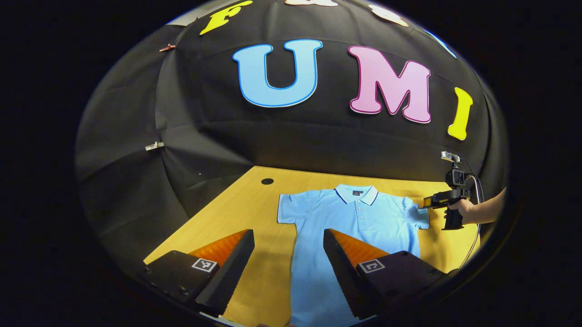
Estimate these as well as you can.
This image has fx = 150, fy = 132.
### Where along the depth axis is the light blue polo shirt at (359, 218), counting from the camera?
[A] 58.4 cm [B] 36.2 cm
B

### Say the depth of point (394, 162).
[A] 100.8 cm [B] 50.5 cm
B

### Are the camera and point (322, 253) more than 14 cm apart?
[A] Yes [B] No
A

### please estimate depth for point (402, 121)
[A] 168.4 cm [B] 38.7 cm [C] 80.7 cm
B

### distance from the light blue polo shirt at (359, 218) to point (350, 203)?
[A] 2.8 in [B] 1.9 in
A

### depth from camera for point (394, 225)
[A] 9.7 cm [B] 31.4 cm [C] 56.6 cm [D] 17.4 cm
B

